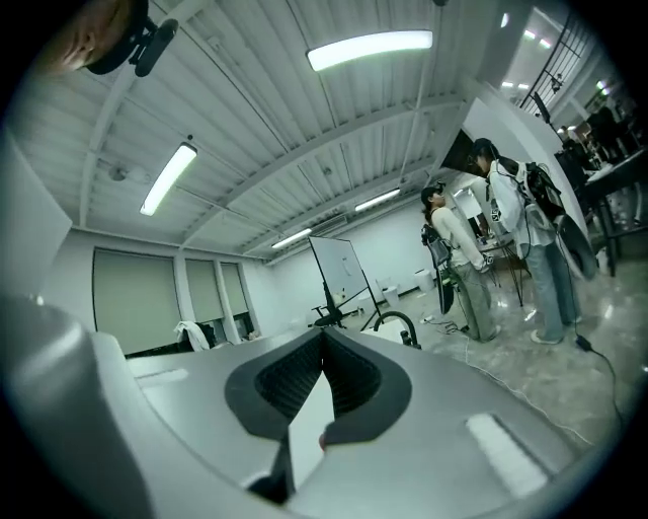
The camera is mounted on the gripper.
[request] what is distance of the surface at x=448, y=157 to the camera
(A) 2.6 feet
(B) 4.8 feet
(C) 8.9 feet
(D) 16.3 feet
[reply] C
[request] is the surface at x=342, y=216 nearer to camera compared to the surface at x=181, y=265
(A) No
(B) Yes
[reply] A
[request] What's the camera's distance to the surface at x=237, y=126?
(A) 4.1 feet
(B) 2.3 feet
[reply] A
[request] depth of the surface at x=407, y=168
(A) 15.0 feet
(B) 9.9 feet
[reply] B
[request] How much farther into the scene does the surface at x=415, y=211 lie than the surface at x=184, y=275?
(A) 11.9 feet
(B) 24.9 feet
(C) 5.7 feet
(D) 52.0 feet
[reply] C
